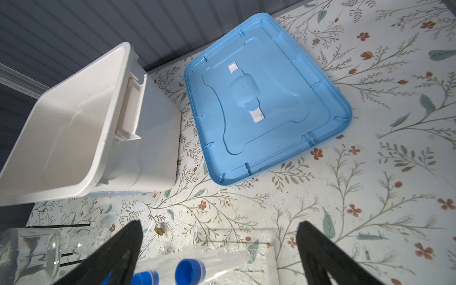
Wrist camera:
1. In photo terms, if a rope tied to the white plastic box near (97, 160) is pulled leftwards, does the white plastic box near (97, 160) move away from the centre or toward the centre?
Away from the centre.
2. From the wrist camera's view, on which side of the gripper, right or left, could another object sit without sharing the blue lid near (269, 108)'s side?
Left.
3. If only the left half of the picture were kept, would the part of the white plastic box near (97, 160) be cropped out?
No.
